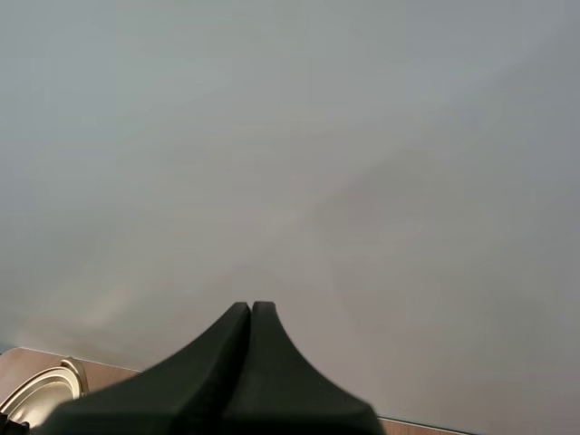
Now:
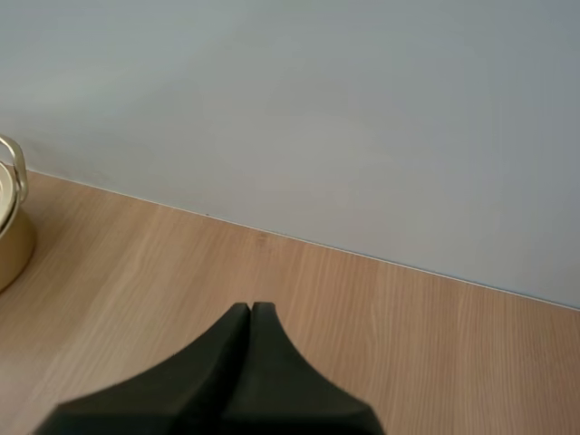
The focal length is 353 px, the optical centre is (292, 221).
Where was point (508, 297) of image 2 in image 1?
out of view
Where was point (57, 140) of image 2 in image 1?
[106, 347]
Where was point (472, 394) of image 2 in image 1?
out of view
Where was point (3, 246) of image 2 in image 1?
out of view
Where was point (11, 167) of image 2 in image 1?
[77, 378]
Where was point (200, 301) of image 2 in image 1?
out of view
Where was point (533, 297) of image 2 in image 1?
out of view
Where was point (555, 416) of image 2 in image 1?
out of view
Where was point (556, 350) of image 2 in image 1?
out of view
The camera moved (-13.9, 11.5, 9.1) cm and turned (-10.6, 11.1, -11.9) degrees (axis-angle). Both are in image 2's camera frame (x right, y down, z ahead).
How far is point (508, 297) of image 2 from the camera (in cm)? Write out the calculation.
Match in image 1: out of view, so can't triangulate
Depth ≈ 35.5 cm
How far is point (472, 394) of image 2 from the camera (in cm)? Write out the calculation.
Match in image 1: out of view, so can't triangulate
Depth ≈ 30.4 cm
